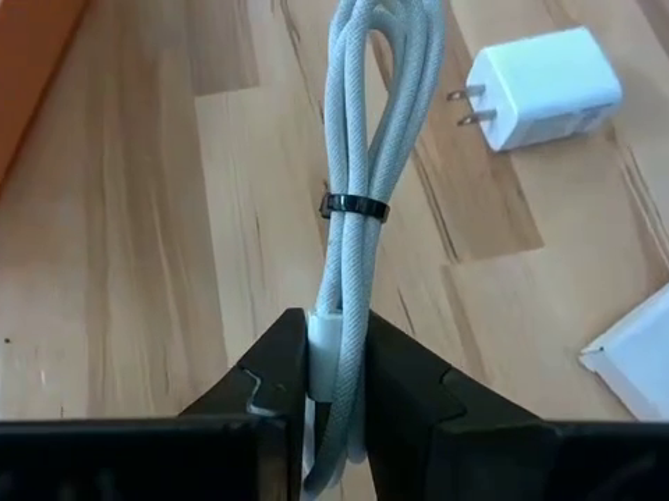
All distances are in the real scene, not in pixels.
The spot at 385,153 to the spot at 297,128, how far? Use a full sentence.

The distance of the spot at 385,153 from the spot at 297,128 is about 5.1 inches.

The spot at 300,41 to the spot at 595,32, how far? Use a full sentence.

The distance of the spot at 300,41 from the spot at 595,32 is about 5.8 inches.

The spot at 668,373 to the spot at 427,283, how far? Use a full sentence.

The distance of the spot at 668,373 from the spot at 427,283 is about 3.3 inches.

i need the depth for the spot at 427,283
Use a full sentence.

The distance between the camera and the spot at 427,283 comes out to 7.4 inches.

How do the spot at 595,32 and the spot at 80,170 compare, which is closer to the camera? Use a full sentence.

The spot at 595,32 and the spot at 80,170 differ in depth, and the closer of them is the spot at 80,170.

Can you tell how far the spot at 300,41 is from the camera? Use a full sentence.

The z-distance from the camera to the spot at 300,41 is 9.0 inches.

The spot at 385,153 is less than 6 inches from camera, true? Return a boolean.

true

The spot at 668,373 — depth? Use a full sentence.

From the viewpoint of this photo, the spot at 668,373 is 6.3 inches away.

